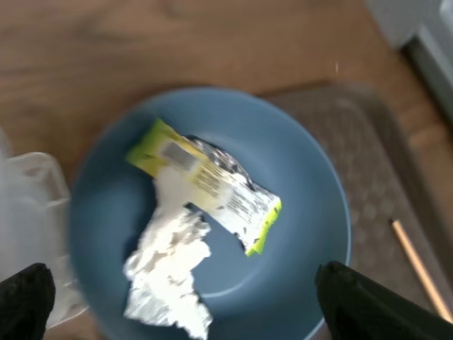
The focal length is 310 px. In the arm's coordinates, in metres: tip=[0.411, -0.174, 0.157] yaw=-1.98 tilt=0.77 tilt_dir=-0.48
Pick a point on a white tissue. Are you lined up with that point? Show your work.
White tissue: at (163, 303)
Going straight down, the gripper lands at: (169, 274)
Error right in the picture ≈ -0.004 m
Error up in the picture ≈ -0.020 m
Picture right, in the arm's axes = (cos(yaw), sin(yaw)) = (cos(-1.98), sin(-1.98)) = (-0.398, -0.917)
Picture up, in the arm's axes = (-sin(yaw), cos(yaw)) = (0.917, -0.398)
Move = error right × picture right + error up × picture up = -0.004 × (-0.398, -0.917) + (-0.020) × (0.917, -0.398) = (-0.017, 0.012) m
Target = tip + move = (0.411, -0.174) + (-0.017, 0.012) = (0.394, -0.162) m
Length of the move = √((-0.017)² + 0.012²) = 0.021 m
Lined up (within 0.02 m)? 0.021 ≥ 0.02, so no
